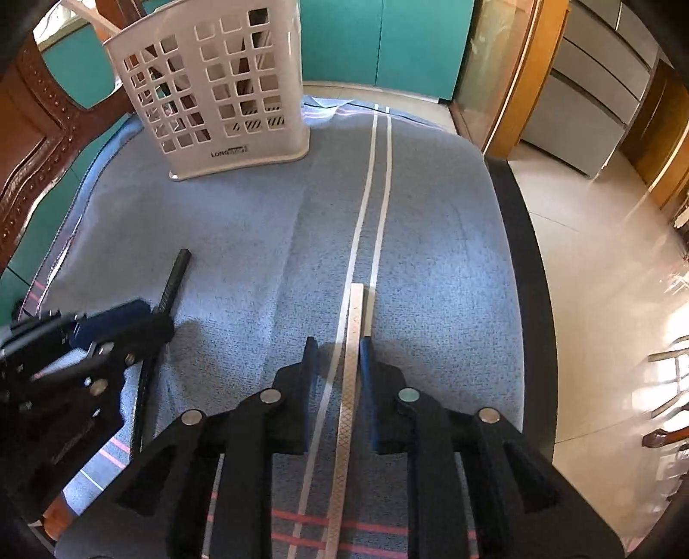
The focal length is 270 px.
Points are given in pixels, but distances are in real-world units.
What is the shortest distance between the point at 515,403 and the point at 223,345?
0.151 m

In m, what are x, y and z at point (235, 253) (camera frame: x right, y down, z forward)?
(-0.065, -0.016, 0.155)

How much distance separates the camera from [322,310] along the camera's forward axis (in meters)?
0.138

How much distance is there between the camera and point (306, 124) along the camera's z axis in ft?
0.708

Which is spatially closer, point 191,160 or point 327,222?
point 327,222

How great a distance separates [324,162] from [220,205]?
86 mm

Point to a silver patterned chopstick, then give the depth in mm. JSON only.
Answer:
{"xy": [354, 340], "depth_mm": 127}

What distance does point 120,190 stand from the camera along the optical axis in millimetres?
188

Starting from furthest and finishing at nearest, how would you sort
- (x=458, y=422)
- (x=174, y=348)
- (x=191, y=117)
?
(x=191, y=117) → (x=174, y=348) → (x=458, y=422)

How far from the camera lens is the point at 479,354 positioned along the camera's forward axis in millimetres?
115

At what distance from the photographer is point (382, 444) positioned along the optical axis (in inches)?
2.57

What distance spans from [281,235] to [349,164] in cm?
8.0

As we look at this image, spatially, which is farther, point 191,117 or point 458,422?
point 191,117

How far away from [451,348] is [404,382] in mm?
44

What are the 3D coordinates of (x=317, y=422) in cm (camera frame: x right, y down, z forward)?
(-1.1, 6.6, 10.9)

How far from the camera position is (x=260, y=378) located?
12.0 centimetres

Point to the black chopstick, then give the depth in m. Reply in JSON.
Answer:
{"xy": [175, 280], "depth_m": 0.143}

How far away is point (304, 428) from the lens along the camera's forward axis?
2.80 inches

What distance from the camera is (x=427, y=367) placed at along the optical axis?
0.387 feet
